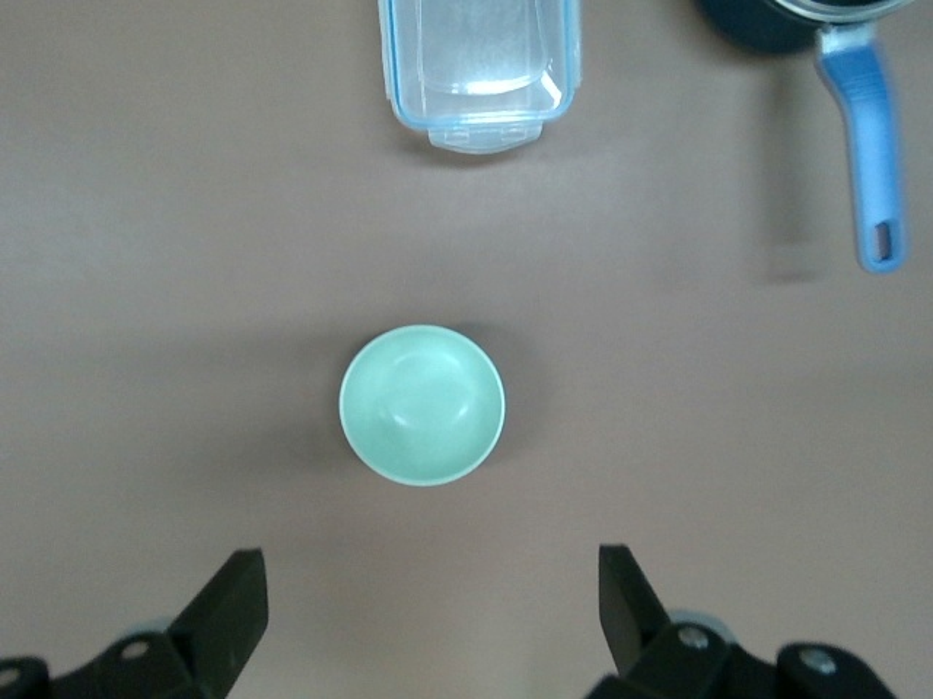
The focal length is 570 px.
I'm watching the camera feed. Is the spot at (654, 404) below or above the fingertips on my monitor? above
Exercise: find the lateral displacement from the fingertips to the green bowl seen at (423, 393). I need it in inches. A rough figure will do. left: 1 inch
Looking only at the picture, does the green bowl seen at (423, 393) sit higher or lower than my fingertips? higher
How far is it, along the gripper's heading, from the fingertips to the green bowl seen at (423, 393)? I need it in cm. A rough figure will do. about 33 centimetres
